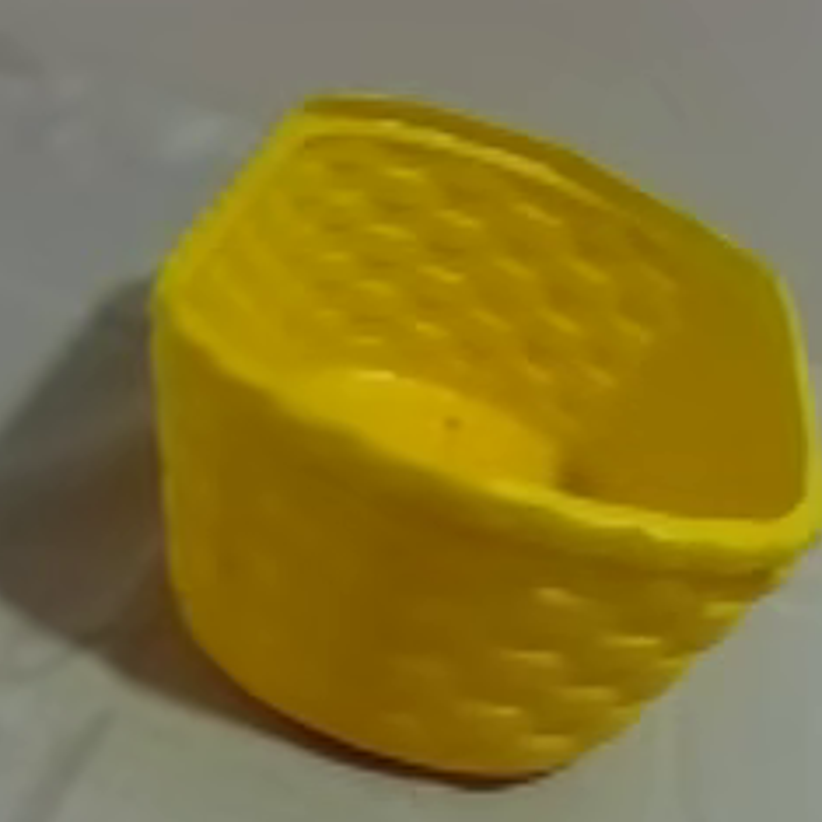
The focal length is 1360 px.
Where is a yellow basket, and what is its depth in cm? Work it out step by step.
Location: (428, 557)
Opposite edges: (161, 279), (738, 609)
Size in pixels = √((738 - 161)² + (609 - 279)²) = 665 px
True size ≈ 17.1 cm
Distance from the camera = focal length · true size / size in pixels = 1360 · 17.1 / 665 = 35.0 cm
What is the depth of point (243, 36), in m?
0.658
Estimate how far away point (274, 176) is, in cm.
43.5
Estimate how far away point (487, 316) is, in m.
0.527
